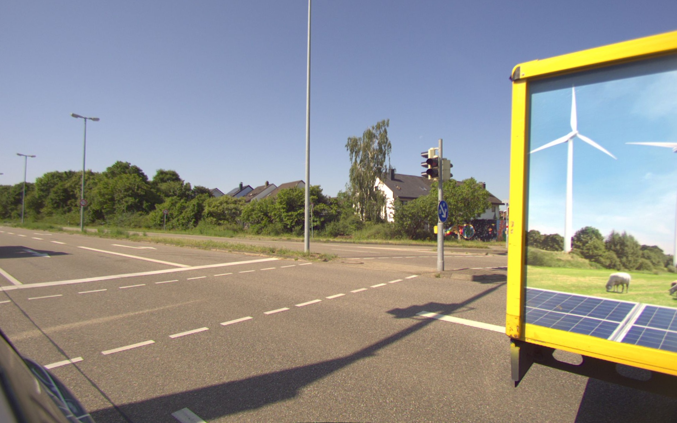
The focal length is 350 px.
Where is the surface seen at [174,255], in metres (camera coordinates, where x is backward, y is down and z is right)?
(-13.65, 1.69, -6.17)

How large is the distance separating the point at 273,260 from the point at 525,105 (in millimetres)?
10596

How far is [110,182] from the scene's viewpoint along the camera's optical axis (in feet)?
209

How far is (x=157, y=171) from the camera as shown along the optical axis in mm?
78664

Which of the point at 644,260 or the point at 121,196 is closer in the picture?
the point at 644,260

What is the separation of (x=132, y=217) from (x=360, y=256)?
54.3 m

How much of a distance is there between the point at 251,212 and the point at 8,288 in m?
30.7

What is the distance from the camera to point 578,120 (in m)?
1.76

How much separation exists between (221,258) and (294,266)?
3.56 metres

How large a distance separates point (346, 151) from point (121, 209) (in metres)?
42.4

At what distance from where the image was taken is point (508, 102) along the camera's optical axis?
199cm

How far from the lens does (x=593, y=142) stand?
5.68 ft

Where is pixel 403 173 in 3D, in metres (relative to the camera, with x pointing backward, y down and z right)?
(-2.24, -0.22, 0.44)

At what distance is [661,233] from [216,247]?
15.9m

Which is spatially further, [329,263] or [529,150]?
[329,263]

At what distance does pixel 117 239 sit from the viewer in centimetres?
2275

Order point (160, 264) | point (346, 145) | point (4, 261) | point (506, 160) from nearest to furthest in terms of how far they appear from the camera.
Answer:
point (506, 160), point (160, 264), point (4, 261), point (346, 145)

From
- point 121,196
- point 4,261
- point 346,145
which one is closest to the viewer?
point 4,261

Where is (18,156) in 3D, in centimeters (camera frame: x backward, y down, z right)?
(-5071, -758, -4532)

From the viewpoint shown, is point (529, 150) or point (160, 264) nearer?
point (529, 150)

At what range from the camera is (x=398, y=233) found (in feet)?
97.2

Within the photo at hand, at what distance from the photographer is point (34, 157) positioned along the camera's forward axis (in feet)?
170

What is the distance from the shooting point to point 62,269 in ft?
32.5
